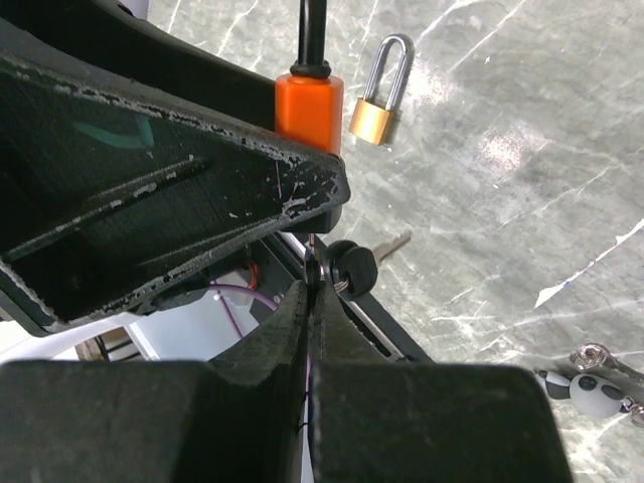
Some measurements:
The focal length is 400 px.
- Estimate the physical length of the padlock from the picture. (Unit: inches) Return JSON.
- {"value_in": 2.9}
- From this vantage point, how far off is the padlock, in inches? Return JSON.
- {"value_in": 11.4}
